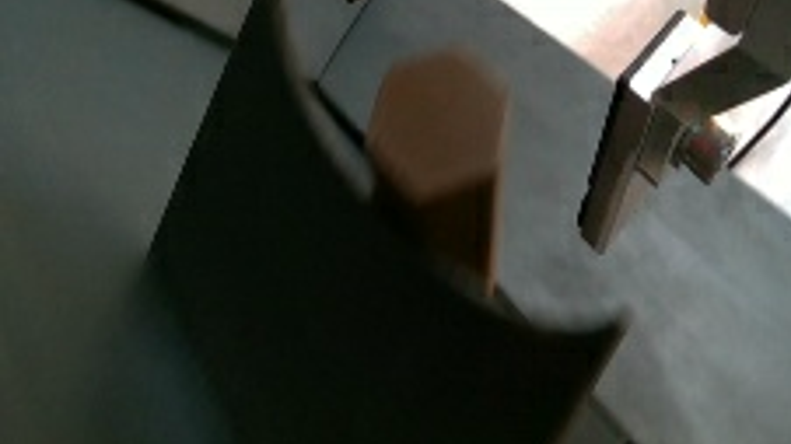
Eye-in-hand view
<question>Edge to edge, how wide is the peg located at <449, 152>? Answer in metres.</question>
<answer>My estimate is 0.026 m.</answer>
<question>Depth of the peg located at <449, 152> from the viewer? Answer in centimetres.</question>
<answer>It's 11.6 cm away.</answer>
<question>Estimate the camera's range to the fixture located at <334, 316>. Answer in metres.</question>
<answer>About 0.125 m.</answer>
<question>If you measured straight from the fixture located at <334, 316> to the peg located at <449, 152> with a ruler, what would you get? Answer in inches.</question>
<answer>I get 1.5 in.</answer>
